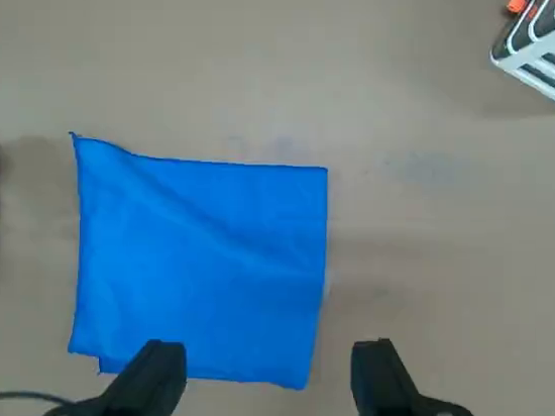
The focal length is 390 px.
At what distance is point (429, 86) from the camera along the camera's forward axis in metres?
0.561

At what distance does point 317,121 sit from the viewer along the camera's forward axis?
22.75 inches

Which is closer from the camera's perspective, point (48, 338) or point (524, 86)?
point (524, 86)

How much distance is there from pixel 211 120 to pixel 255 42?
5.06 inches

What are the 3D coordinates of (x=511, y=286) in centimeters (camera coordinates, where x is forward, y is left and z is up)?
(57.5, -35.9, -12.0)

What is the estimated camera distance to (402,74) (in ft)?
1.845

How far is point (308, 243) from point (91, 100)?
389 mm

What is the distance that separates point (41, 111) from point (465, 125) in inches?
24.91

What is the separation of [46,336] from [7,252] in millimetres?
148

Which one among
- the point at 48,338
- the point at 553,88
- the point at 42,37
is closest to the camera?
the point at 553,88

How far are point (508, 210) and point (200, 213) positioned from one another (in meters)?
0.464

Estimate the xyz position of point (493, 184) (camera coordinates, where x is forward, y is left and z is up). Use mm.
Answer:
(566, -322, 35)

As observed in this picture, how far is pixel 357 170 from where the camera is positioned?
1.901ft

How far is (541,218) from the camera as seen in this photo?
0.564 meters

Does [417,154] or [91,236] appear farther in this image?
[91,236]

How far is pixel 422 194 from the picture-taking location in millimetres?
575

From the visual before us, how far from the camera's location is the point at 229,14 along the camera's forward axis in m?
0.573

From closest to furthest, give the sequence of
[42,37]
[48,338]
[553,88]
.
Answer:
1. [553,88]
2. [42,37]
3. [48,338]

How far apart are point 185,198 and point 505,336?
1.772ft

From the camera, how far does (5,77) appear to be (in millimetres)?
607

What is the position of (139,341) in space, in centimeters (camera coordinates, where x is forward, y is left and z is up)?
(62.5, 22.0, -21.5)

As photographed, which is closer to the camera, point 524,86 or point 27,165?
point 524,86

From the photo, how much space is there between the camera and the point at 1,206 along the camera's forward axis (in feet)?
2.061
